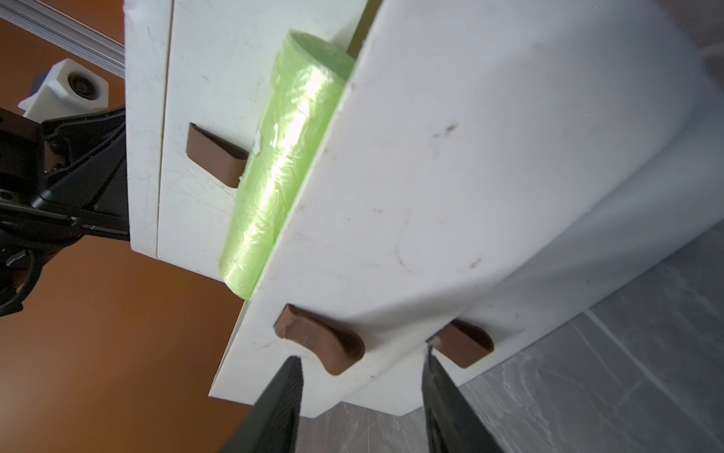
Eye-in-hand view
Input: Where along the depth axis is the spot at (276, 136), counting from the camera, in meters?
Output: It's roughly 0.096 m from the lens.
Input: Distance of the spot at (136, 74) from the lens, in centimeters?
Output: 12.6 cm.
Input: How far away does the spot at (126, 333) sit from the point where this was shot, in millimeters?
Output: It's 443 mm away.
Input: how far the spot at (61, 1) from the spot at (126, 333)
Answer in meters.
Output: It comes to 0.547 m.
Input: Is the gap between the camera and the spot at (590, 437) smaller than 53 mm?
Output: no
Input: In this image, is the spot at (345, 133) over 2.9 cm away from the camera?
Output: yes
